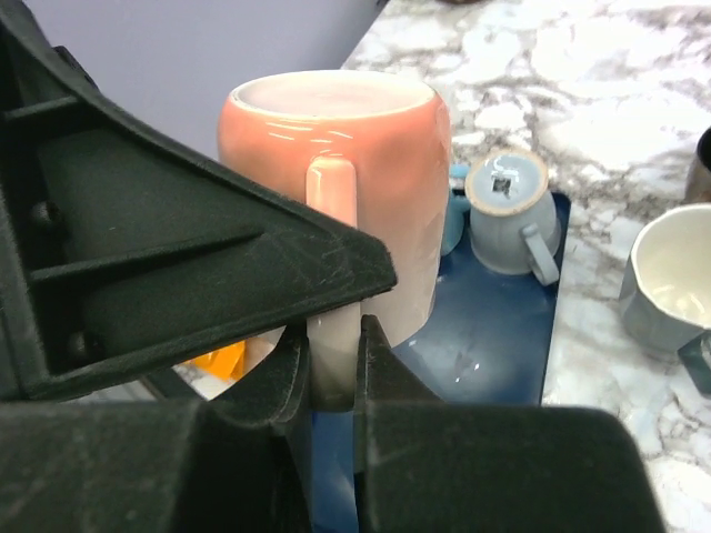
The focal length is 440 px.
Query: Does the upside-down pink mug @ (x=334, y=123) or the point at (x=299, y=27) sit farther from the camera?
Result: the point at (x=299, y=27)
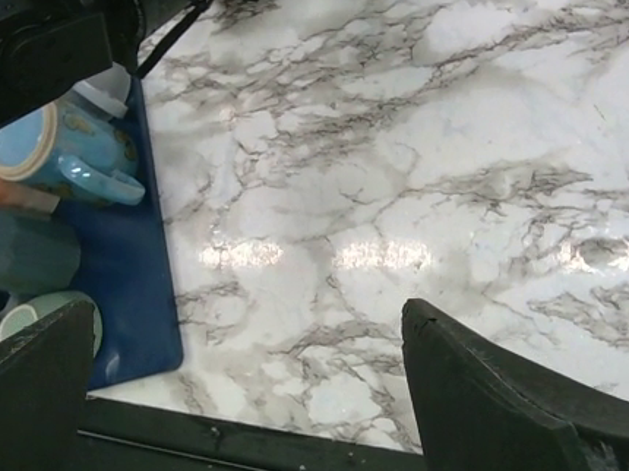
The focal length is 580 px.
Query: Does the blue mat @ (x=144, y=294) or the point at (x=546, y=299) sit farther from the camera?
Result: the blue mat @ (x=144, y=294)
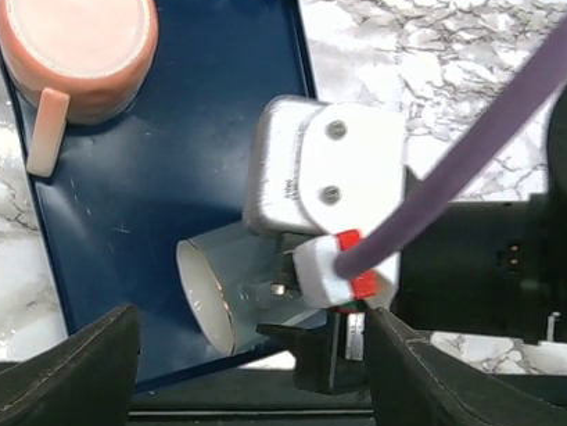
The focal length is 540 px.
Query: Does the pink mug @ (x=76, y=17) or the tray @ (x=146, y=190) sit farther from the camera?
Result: the tray
